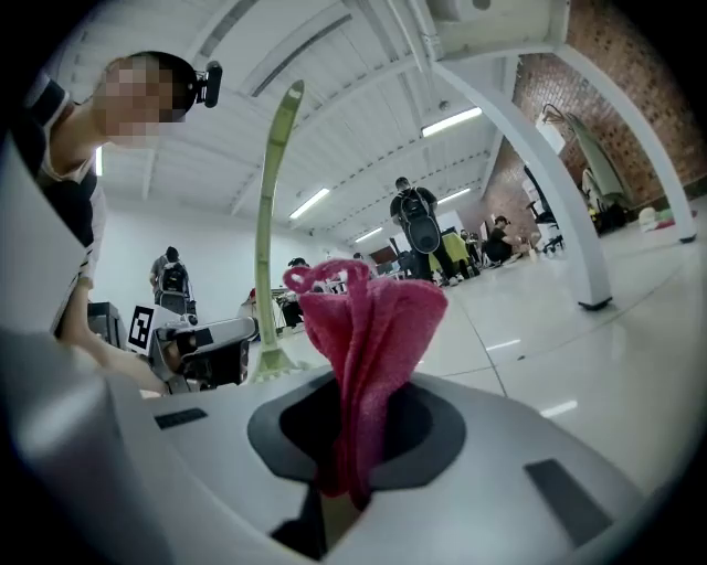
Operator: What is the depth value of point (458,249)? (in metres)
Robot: 2.16
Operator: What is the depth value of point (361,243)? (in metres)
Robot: 6.68
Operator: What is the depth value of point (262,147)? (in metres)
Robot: 2.08
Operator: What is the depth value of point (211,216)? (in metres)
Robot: 2.68
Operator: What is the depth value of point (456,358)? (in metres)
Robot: 0.27
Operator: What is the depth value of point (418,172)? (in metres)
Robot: 3.85
